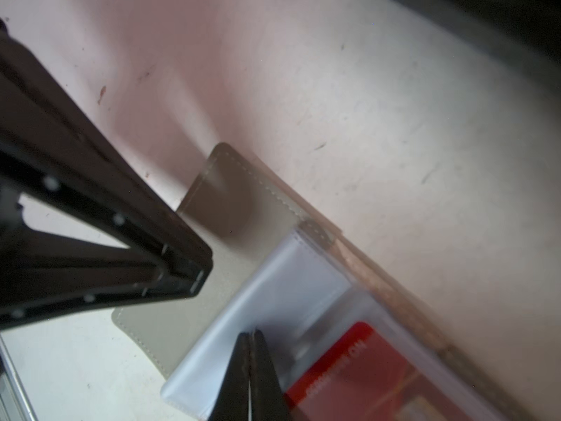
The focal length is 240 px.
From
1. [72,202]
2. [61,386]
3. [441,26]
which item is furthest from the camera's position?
[61,386]

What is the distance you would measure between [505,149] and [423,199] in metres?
0.02

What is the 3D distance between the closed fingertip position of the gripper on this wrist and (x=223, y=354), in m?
0.02

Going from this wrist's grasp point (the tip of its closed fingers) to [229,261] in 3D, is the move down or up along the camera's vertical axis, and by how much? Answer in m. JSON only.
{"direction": "up", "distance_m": 0.028}

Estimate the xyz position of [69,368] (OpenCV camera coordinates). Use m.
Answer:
(-0.152, 0.107, 0.152)

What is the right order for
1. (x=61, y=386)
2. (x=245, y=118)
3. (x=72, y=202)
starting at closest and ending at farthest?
(x=72, y=202), (x=245, y=118), (x=61, y=386)

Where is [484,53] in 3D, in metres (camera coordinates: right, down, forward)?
(0.056, -0.041, 0.072)

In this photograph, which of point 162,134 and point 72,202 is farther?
point 162,134

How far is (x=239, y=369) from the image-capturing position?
70 millimetres

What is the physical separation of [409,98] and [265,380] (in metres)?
0.09

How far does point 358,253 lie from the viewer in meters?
0.09

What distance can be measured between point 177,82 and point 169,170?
3.9cm

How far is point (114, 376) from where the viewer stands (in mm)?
135

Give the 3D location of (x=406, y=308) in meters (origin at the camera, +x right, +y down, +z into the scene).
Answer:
(0.041, 0.031, 0.084)

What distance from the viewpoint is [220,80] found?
3.85 inches

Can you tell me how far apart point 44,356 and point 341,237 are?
0.24m

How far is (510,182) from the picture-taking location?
0.238 ft

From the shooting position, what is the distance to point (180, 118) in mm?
106

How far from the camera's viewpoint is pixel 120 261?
6.9cm

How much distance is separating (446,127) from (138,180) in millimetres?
93

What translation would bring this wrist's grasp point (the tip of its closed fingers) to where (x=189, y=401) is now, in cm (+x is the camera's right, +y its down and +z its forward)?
(-3.1, 3.6, 1.5)

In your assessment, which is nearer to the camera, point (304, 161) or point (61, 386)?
point (304, 161)

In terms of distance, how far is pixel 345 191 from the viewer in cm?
8.6

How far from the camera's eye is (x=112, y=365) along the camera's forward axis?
0.14 meters

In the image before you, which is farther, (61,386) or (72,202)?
(61,386)

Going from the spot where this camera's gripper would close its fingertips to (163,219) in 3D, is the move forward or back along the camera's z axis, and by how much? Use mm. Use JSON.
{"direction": "back", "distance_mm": 29}
